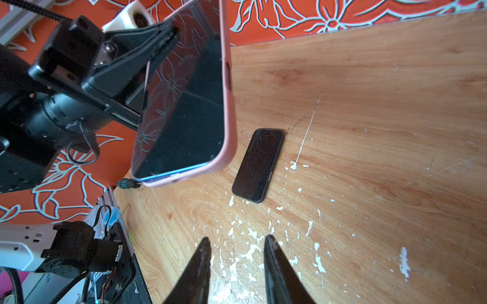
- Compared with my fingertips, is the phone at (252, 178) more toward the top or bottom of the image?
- Top
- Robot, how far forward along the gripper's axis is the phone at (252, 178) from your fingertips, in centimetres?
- Approx. 21.9cm
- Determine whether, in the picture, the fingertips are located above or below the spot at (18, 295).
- Above
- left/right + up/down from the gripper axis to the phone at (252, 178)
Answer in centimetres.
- 2.6cm to the right, 11.6cm down
